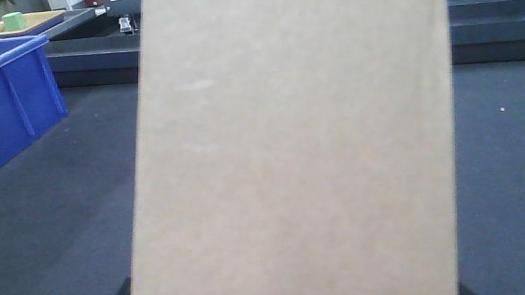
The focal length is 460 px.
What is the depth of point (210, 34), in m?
0.08
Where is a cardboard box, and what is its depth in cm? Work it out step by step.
Location: (294, 206)
Edges: (135, 196), (455, 196)
Size in pixels = 455 - 135 = 320 px
Actual size: about 5.5 cm
Distance from the camera = focal length * actual size / size in pixels = 460 * 5.5 / 320 = 7.9 cm
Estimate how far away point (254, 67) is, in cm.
8.1
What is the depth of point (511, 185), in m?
0.61
